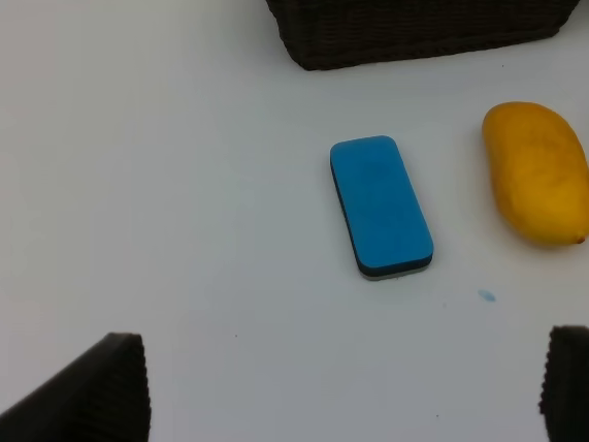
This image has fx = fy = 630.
Q1. Give the pixel coordinates of the blue eraser. It may not be in the frame, in which case answer unknown.
A1. 381,207

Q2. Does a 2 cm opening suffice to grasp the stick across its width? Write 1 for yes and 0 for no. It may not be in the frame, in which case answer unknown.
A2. unknown

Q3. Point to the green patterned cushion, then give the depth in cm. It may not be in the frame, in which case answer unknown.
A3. unknown

